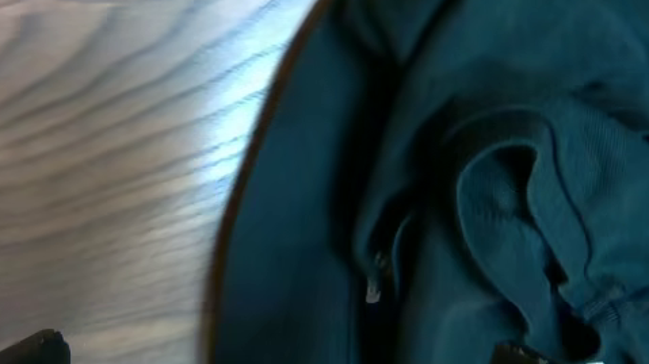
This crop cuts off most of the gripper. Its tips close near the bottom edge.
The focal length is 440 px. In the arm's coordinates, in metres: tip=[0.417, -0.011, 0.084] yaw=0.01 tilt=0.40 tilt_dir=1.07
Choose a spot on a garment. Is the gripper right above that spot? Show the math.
Garment: at (474, 210)
Where the gripper would land: (236, 257)
Gap right in the picture ≈ 0.091 m
Gap up in the picture ≈ 0.021 m
Picture right, in the arm's axes = (cos(yaw), sin(yaw)) = (cos(0.01), sin(0.01)) = (1.000, 0.010)
Picture up, in the arm's axes = (-sin(yaw), cos(yaw)) = (-0.010, 1.000)
Move = gap right · picture right + gap up · picture up = 0.091 · (1.000, 0.010) + 0.021 · (-0.010, 1.000) = (0.091, 0.022) m
Target = tip + move = (0.417, -0.011) + (0.091, 0.022) = (0.508, 0.011) m
Distance to move = √(0.091² + 0.022²) = 0.094 m
Lined up (within 0.02 m)? 0.094 ≥ 0.02, so no
